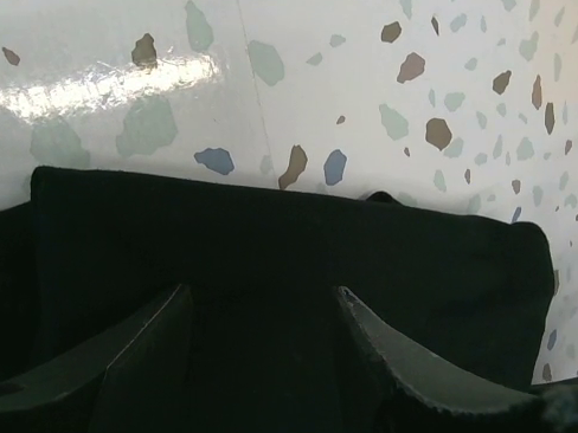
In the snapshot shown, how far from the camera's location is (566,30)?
11.69 inches

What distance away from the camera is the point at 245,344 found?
169 millimetres

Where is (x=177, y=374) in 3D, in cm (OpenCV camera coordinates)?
(-3.0, 4.3, 12.4)

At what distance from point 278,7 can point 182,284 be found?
110 mm

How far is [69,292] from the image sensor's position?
13.0 cm

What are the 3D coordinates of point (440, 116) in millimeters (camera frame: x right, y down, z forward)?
(77, -51, 237)

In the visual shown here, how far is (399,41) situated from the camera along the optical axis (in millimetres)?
214

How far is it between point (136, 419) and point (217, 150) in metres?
0.102

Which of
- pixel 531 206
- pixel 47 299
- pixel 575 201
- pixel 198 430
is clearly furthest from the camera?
pixel 575 201

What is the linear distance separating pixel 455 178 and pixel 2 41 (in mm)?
212

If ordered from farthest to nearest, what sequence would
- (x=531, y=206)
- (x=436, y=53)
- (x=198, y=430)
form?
(x=531, y=206) > (x=436, y=53) > (x=198, y=430)

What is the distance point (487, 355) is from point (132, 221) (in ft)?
0.658

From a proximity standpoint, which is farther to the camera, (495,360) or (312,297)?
(495,360)

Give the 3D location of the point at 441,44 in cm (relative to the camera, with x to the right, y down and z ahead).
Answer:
(7.6, -8.6, 23.0)

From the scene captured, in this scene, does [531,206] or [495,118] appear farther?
[531,206]

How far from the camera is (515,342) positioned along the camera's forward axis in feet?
0.836

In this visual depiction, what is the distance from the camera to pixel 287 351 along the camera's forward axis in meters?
0.180

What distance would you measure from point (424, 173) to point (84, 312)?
172mm

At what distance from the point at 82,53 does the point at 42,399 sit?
11.1 cm

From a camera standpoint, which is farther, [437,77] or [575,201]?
[575,201]

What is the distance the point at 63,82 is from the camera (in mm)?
137

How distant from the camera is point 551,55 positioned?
0.290m

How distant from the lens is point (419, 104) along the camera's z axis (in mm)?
227
